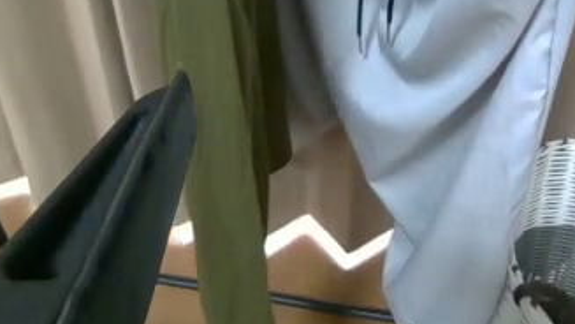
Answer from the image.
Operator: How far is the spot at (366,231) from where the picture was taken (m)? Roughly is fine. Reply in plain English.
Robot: I'd say 1.13 metres.
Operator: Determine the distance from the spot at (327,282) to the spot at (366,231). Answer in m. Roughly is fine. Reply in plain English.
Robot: I'd say 0.13 metres.
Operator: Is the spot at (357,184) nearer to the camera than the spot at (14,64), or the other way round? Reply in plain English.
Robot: The spot at (14,64), it seems.
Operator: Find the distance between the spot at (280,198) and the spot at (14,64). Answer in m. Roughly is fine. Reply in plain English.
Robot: Best guess: 0.52 metres.
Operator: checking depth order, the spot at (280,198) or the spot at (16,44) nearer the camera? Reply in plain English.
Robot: The spot at (16,44) is closest.
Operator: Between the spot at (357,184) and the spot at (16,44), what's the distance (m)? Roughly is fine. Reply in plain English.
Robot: It comes to 0.64 metres.
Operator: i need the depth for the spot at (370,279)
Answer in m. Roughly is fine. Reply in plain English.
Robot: Approximately 1.06 metres.
